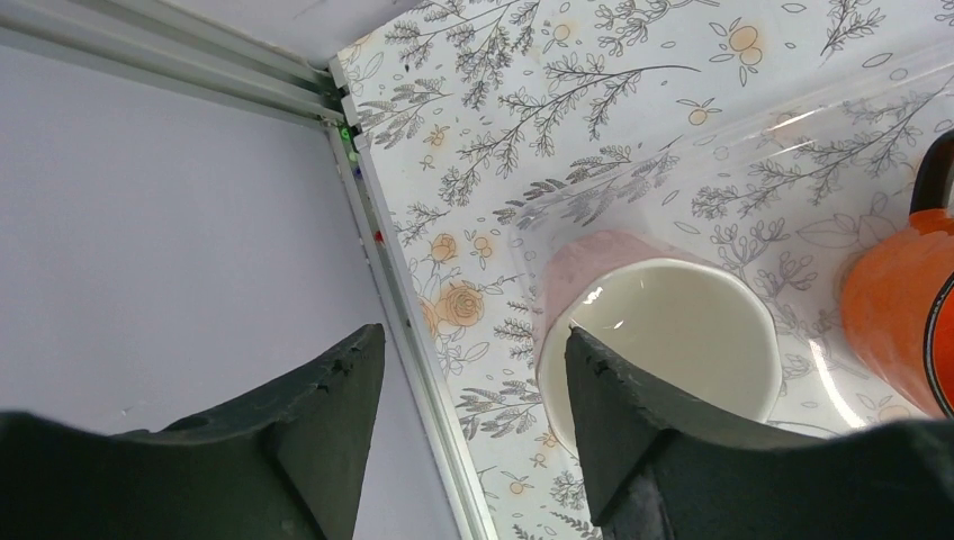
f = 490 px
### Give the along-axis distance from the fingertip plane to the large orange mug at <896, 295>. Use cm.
3.0 cm

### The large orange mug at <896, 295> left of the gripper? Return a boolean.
False

